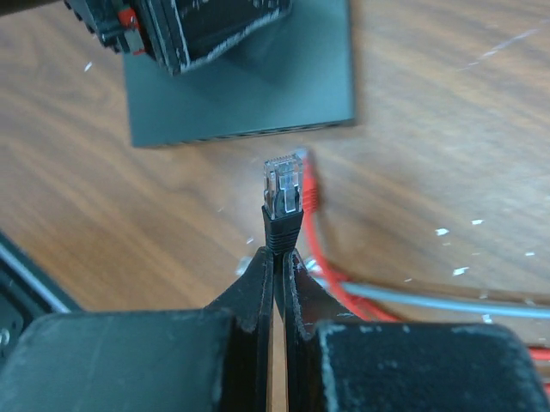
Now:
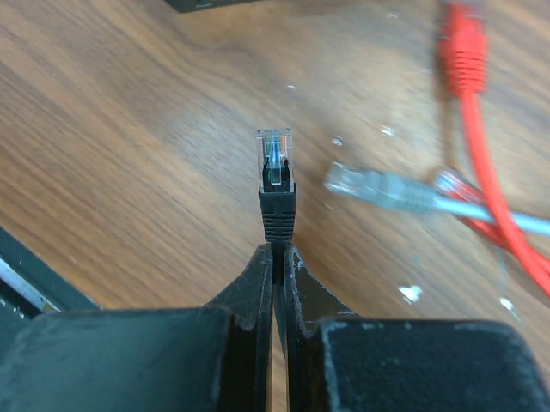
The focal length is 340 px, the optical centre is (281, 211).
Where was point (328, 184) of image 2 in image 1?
[237, 271]
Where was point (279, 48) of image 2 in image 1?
[211, 188]
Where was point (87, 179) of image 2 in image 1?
[118, 269]
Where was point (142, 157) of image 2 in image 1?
[146, 254]
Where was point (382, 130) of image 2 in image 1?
hidden
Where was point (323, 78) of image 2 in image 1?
[237, 204]
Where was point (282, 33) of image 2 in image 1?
[212, 179]
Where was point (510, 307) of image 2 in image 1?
hidden
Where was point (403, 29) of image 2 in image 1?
hidden
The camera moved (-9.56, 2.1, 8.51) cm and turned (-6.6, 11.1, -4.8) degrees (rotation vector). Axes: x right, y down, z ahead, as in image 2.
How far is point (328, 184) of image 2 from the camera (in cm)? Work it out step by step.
In image 1: (237, 271)
Lens distortion: small
Without the rotation = (237, 271) rotated by (6.6, -11.1, 4.8) degrees = (165, 226)
Parallax in x = 165 − 328 = -163 px
Pixels from centre = 165 − 281 = -116 px
Depth = (focal length × move right − pixels from centre × move ahead) / parallax = (340 × (-9.56) − (-116) × 8.51) / (-163) = (-3250.4 − (-987.16)) / (-163) = -2263.24 / (-163) = 13.9 cm
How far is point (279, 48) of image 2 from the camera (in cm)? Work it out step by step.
In image 1: (211, 188)
Lens distortion: small
Without the rotation = (211, 188) rotated by (6.6, -11.1, 4.8) degrees = (141, 136)
Parallax in x = 141 − 279 = -138 px
Pixels from centre = 141 − 281 = -140 px
Depth = (focal length × move right − pixels from centre × move ahead) / parallax = (340 × (-9.56) − (-140) × 8.51) / (-138) = (-3250.4 − (-1191.4)) / (-138) = -2059 / (-138) = 14.9 cm
